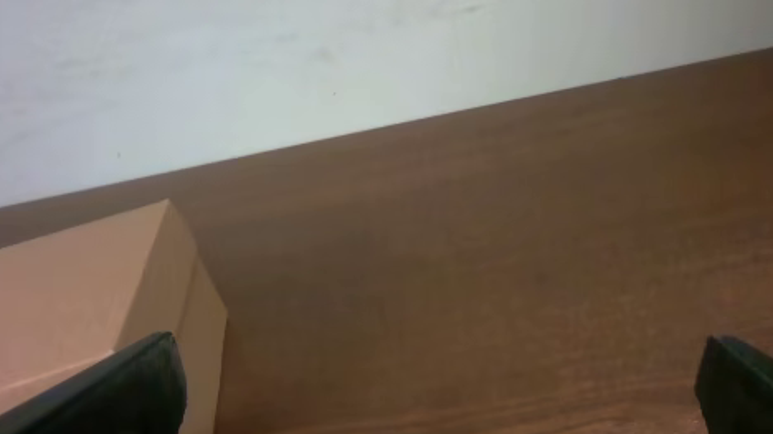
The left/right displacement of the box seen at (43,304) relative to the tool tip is 19.9 centimetres to the left.
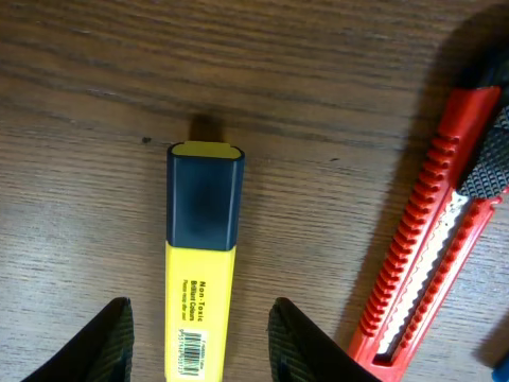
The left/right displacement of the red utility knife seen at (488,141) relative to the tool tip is 8.4 centimetres to the right.
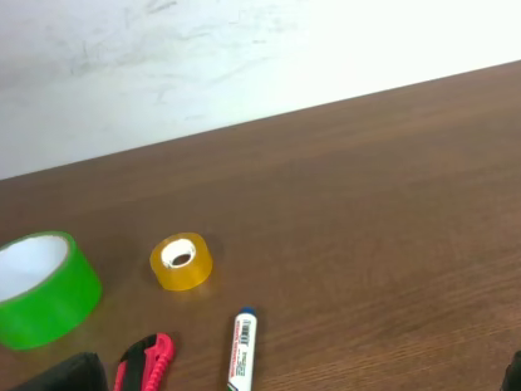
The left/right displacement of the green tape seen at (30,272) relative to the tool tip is 25.2 centimetres to the left.
